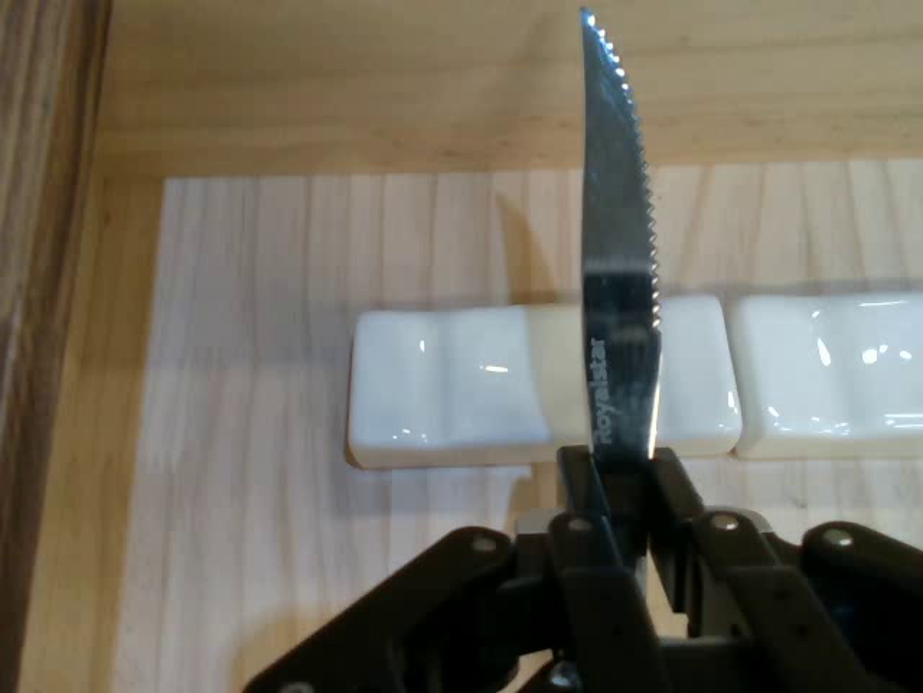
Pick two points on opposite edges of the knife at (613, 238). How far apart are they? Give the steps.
True size ≈ 1.4 cm
Endpoints: (582, 239), (654, 238)
Size in the image = √((654 - 582)² + (239 - 238)²) = 72 px
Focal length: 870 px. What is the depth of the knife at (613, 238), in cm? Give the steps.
Distance = focal length · true size / size in the image = 870 · 1.4 / 72 = 16.9 cm
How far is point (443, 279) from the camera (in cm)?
27.2
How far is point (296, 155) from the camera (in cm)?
27.1
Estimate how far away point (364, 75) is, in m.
0.231
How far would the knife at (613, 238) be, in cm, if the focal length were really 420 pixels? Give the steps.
Distance = focal length · true size / size in the image = 420 · 1.4 / 72 = 8.2 cm
